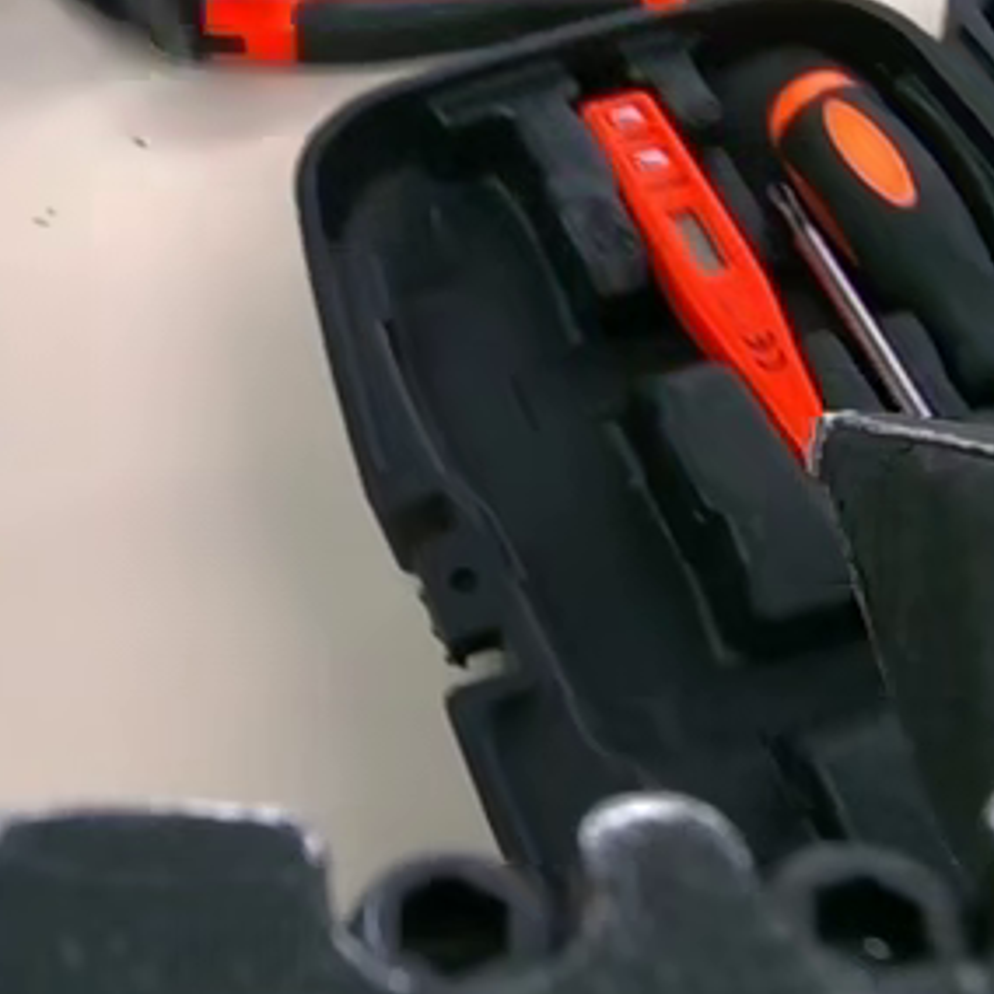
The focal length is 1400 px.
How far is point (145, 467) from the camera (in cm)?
28.0
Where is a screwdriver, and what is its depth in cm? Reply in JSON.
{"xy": [859, 162], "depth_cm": 27.6}
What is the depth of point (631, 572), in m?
0.245
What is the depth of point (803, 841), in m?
0.205
